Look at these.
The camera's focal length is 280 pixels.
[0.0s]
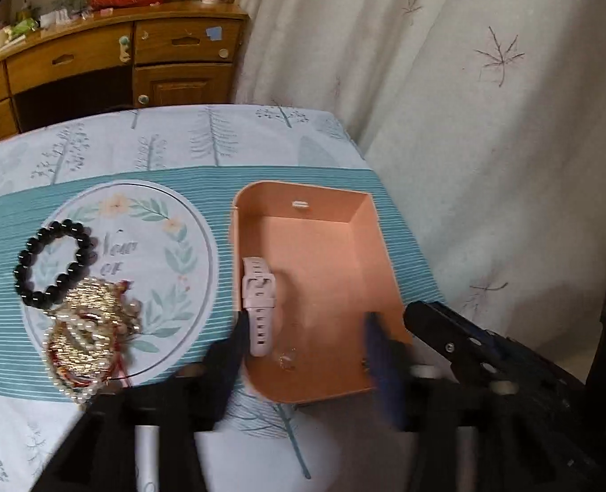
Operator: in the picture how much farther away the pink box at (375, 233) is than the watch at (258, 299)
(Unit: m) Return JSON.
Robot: {"result_m": 0.084}
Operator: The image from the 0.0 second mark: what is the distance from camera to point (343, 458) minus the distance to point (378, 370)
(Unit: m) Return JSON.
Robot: {"result_m": 0.074}
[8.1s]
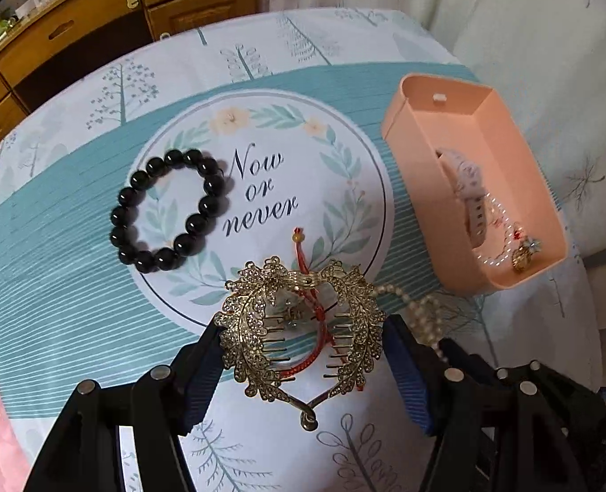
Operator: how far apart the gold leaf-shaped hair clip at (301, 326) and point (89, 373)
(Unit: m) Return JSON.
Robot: {"result_m": 0.162}
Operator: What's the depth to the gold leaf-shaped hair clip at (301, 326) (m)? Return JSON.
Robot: {"result_m": 0.165}
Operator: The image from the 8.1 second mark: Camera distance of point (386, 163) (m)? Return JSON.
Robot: {"result_m": 0.205}
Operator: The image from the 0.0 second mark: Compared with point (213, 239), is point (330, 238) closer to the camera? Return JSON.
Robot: {"result": false}
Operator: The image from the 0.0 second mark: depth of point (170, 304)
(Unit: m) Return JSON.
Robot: {"result_m": 0.198}
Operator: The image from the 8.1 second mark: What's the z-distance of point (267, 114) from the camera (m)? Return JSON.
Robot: {"result_m": 0.209}
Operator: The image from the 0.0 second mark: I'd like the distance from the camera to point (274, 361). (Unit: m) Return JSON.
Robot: {"result_m": 0.196}
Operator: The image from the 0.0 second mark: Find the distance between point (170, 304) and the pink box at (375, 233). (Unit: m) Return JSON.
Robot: {"result_m": 0.189}
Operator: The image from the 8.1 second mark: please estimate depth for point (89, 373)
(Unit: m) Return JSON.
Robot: {"result_m": 0.138}
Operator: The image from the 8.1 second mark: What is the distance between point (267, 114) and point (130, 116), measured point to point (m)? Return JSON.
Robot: {"result_m": 0.133}
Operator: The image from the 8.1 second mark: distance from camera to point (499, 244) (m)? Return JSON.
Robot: {"result_m": 0.194}
